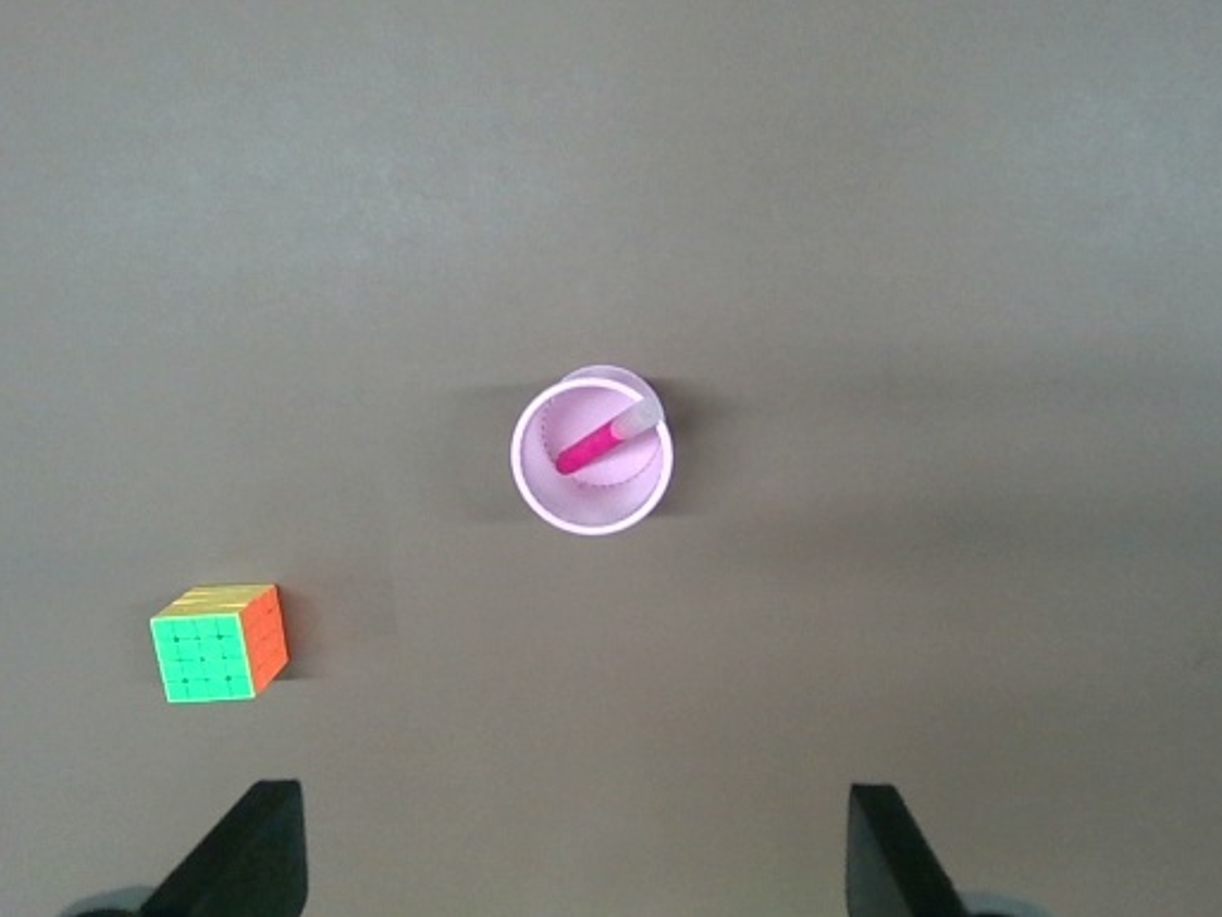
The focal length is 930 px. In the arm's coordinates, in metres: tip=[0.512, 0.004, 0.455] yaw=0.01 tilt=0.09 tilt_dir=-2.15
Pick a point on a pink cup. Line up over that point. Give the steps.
Pink cup: pixel (614, 493)
Where the gripper would land: (649, 497)
Offset right in the image ≈ -0.024 m
Offset up in the image ≈ -0.008 m
Image right, in the arm's axes = (cos(yaw), sin(yaw)) = (cos(0.01), sin(0.01)) = (1.000, 0.010)
Image up, in the arm's axes = (-sin(yaw), cos(yaw)) = (-0.010, 1.000)
Move = offset right · image right + offset up · image up = -0.024 · (1.000, 0.010) + (-0.008) · (-0.010, 1.000) = (-0.024, -0.008) m
Goal = tip + move = (0.512, 0.004) + (-0.024, -0.008) = (0.488, -0.004) m
Length of the move = √((-0.024)² + (-0.008)²) = 0.025 m
Lined up already (within 0.02 m)? 0.025 ≥ 0.02, so no
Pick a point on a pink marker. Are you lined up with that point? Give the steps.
Pink marker: pixel (645, 411)
Where the gripper would land: (649, 497)
Offset right in the image ≈ 0.000 m
Offset up in the image ≈ 0.050 m
Image right, in the arm's axes = (cos(yaw), sin(yaw)) = (cos(0.01), sin(0.01)) = (1.000, 0.010)
Image up, in the arm's axes = (-sin(yaw), cos(yaw)) = (-0.010, 1.000)
Move = offset right · image right + offset up · image up = 0.000 · (1.000, 0.010) + 0.050 · (-0.010, 1.000) = (-0.001, 0.050) m
Goal = tip + move = (0.512, 0.004) + (-0.001, 0.050) = (0.511, 0.054) m
Length of the move = √((-0.001)² + 0.050²) = 0.050 m
Lined up (within 0.02 m)? 0.050 ≥ 0.02, so no
